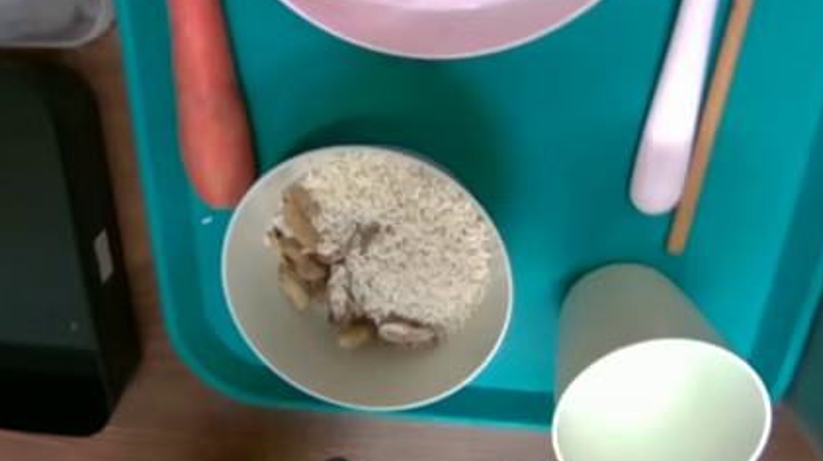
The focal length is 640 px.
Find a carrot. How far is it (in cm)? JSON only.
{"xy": [214, 129], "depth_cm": 25.7}
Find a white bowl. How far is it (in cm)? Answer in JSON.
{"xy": [380, 377], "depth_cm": 28.8}
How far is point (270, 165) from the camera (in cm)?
28.5
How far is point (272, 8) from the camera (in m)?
0.257
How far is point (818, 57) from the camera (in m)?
0.247
